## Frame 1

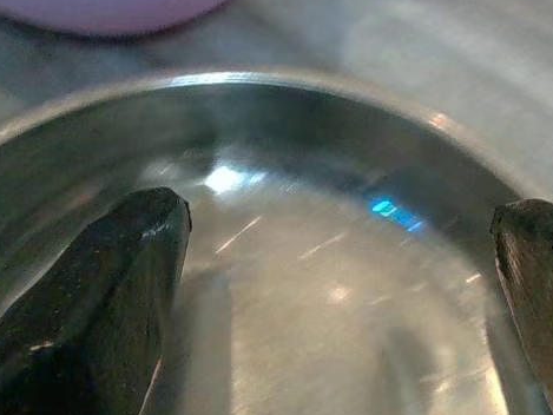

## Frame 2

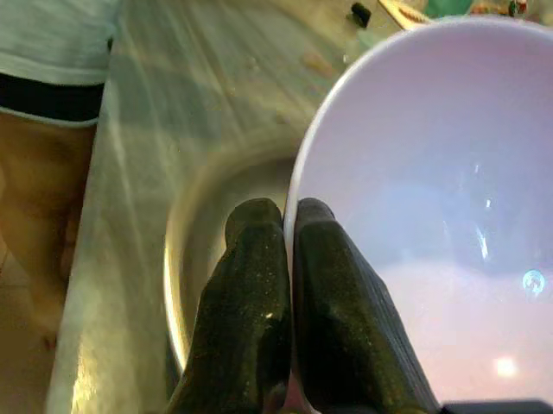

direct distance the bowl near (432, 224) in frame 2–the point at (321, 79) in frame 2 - 25.1 cm
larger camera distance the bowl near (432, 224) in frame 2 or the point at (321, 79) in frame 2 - The point at (321, 79) in frame 2
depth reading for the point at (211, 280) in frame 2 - 6.7 cm
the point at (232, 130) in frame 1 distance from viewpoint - 13.2 cm
